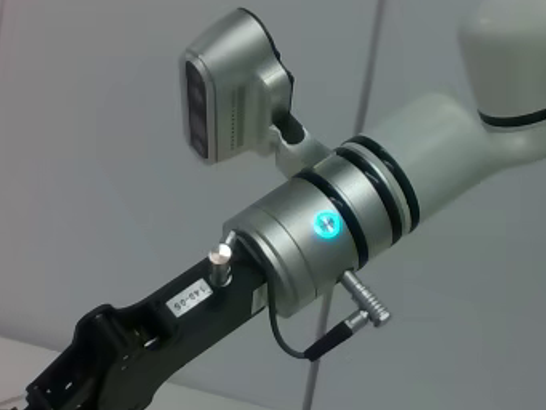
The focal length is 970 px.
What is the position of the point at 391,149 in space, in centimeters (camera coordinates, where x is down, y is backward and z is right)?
(-2.8, -49.6, 6.0)

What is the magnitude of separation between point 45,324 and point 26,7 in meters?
0.296

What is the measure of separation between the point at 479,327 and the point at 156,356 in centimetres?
39.8

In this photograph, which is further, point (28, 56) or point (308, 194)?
point (28, 56)

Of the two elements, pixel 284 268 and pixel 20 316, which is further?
pixel 20 316

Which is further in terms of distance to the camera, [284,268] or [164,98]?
[164,98]

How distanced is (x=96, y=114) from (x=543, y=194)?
40.3cm

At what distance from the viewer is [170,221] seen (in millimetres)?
881

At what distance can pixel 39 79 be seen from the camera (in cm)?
91.5

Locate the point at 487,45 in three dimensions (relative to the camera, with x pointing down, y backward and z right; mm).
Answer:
(-78, -482, 105)

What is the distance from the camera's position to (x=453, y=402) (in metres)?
0.809

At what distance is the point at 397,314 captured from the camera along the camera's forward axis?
2.690ft

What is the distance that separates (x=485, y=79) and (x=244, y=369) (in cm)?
44.8

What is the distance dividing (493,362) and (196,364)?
10.36 inches

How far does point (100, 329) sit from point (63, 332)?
18.77 inches

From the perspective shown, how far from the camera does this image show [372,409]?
2.723ft

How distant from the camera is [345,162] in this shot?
498mm

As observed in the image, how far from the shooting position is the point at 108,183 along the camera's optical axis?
2.949 feet

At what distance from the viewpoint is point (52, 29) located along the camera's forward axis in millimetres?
908

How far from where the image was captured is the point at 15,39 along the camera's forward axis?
920mm

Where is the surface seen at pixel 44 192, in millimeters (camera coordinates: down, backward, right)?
(-11, -920, -214)
